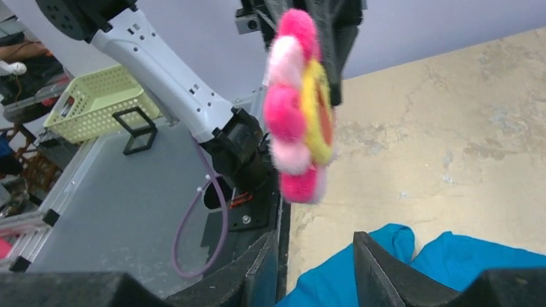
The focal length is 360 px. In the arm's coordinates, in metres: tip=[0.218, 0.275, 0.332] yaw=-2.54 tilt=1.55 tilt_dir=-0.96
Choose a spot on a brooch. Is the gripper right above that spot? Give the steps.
Brooch: pixel (295, 106)
Going straight down, the gripper lands at: (315, 234)
Gap right in the image ≈ 0.013 m, ignoring height (the point only appears left of the landing spot because of the viewpoint)
Gap up in the image ≈ 0.003 m
Image right, in the arm's axes = (cos(yaw), sin(yaw)) = (cos(-2.54), sin(-2.54)) = (-0.824, -0.566)
Image up, in the arm's axes = (-sin(yaw), cos(yaw)) = (0.566, -0.824)
Move = gap right × image right + gap up × image up = 0.013 × (-0.824, -0.566) + 0.003 × (0.566, -0.824) = (-0.009, -0.010) m
New position = tip + move = (0.218, 0.275) + (-0.009, -0.010) = (0.209, 0.265) m
Length of the move = √((-0.009)² + (-0.010)²) = 0.013 m
Lined up (within 0.02 m)? 0.013 < 0.02, so yes
